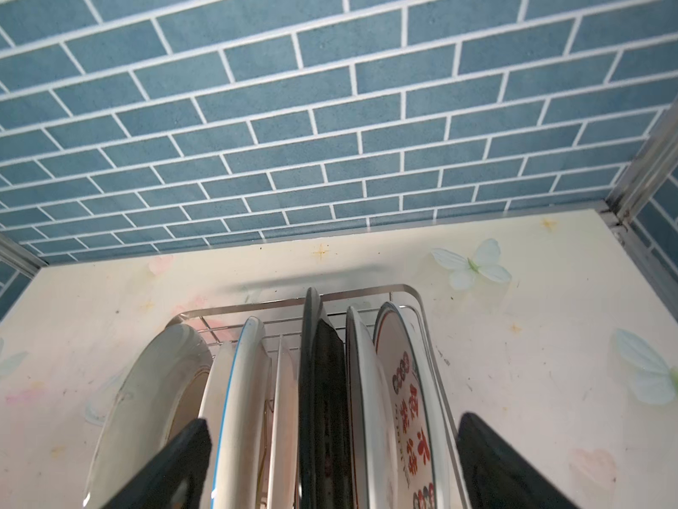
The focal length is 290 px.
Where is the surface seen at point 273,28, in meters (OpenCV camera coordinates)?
(-0.076, -0.243, 0.337)

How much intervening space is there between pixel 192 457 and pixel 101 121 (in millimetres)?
511

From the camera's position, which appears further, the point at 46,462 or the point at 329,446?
the point at 46,462

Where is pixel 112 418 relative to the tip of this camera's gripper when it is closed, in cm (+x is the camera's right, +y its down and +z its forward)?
(-14.5, 4.6, 8.7)

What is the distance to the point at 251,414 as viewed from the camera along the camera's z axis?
190 mm

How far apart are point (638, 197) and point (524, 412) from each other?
40.2 centimetres

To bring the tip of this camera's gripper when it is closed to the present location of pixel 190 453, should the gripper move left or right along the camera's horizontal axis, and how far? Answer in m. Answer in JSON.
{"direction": "left", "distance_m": 0.039}

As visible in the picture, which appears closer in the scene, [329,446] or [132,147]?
[329,446]

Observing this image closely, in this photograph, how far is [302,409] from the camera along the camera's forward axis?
0.493ft

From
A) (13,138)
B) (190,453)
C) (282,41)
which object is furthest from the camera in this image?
(13,138)

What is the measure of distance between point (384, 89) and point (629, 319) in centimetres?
42.1

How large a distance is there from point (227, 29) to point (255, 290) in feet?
1.125

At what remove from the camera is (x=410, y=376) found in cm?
18.2

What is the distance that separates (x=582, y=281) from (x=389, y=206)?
30.2cm

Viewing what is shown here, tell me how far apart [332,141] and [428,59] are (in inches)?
6.05

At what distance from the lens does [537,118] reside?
0.416 meters

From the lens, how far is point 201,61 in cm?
36.1

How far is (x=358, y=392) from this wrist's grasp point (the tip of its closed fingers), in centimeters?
8.9

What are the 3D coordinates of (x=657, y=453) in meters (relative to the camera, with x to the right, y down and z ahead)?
(0.325, 0.190, 0.294)

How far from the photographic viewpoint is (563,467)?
29.7cm

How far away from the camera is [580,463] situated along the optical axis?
296mm

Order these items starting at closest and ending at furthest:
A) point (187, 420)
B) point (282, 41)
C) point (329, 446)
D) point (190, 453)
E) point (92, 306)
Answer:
point (190, 453) < point (329, 446) < point (187, 420) < point (282, 41) < point (92, 306)

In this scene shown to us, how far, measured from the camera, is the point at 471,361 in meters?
0.374

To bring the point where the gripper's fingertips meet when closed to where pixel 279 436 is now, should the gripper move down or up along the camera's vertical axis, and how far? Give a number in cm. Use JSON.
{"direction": "down", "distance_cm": 6.2}

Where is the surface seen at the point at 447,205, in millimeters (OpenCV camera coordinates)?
(197, -83, 532)

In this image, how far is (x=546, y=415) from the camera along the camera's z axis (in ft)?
1.072

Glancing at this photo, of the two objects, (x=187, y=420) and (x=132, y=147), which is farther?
(x=132, y=147)
